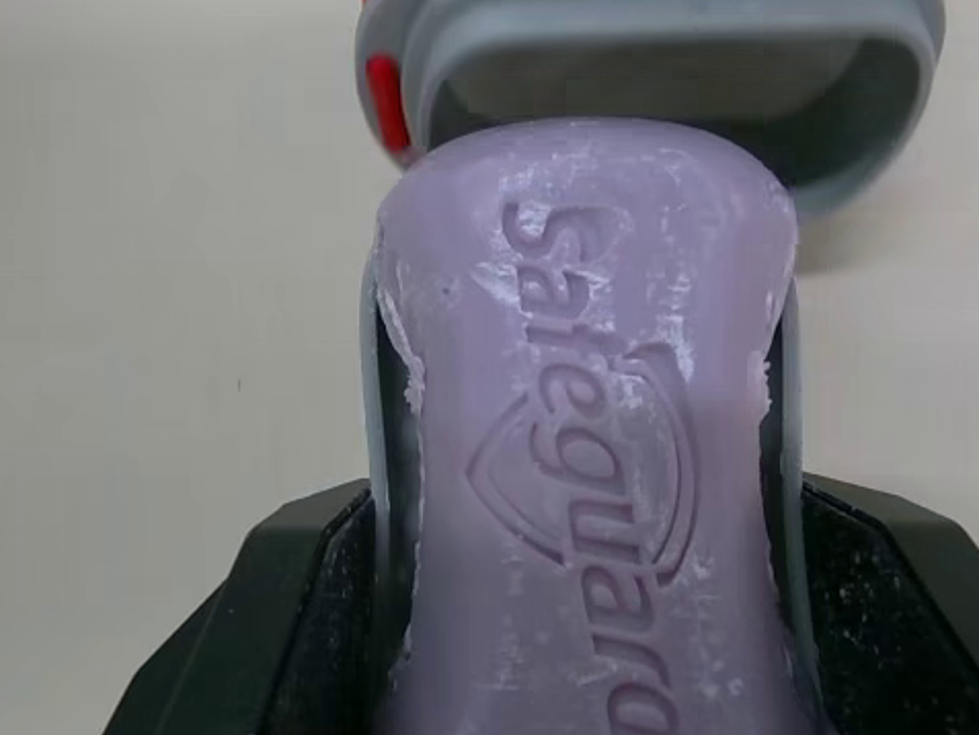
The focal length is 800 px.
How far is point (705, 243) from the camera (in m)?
0.078
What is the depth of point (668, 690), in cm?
7.0
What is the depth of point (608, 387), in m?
0.073
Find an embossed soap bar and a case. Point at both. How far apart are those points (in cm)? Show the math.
Embossed soap bar: at (594, 565), depth ≈ 7.1 cm
Case: at (668, 33), depth ≈ 7.7 cm
Gap across the image ≈ 5.1 cm
Depth gap = 7.7 − 7.1 = 0.6 cm
Distance = √(gap across the image² + depth gap²) = √(5.1² + 0.6²) = 5.1 cm
